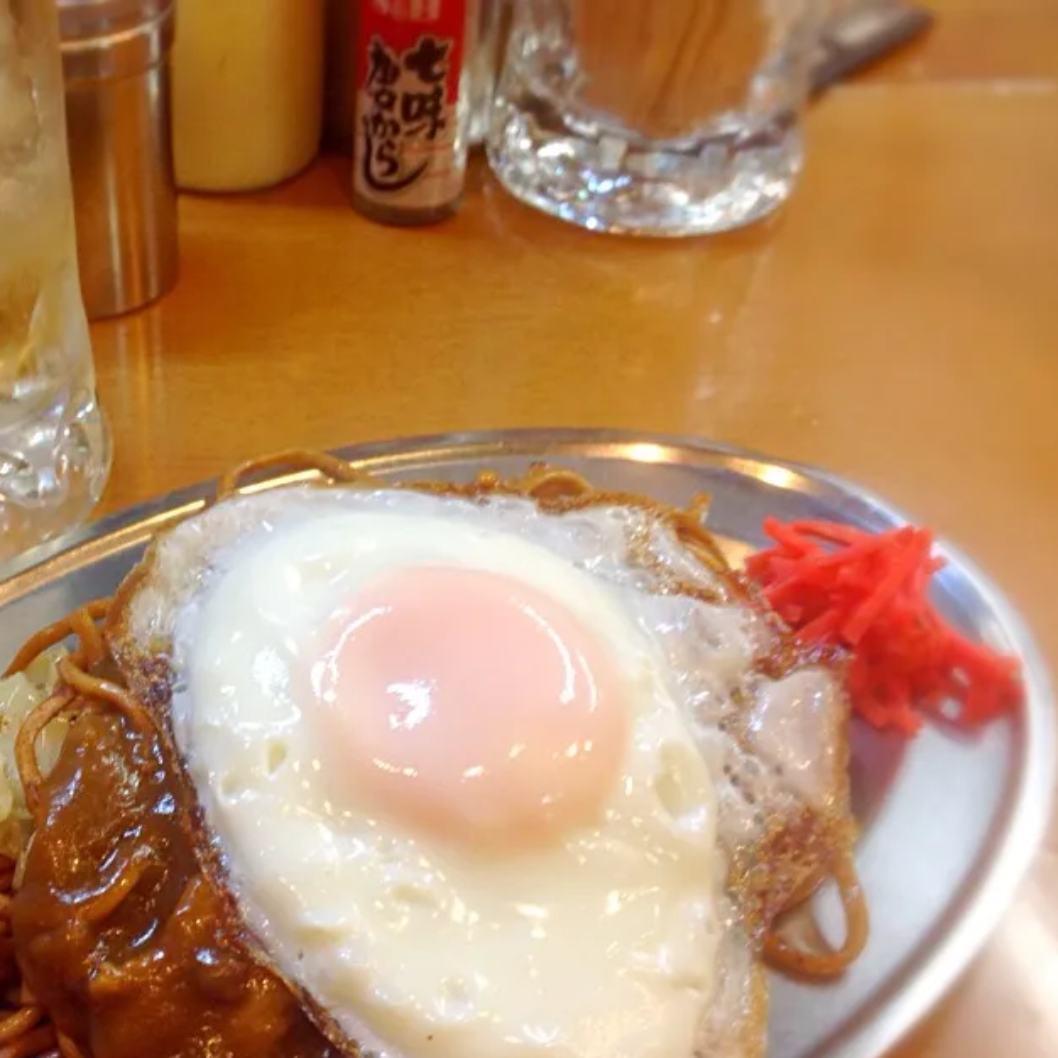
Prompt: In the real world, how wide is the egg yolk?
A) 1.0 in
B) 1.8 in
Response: B

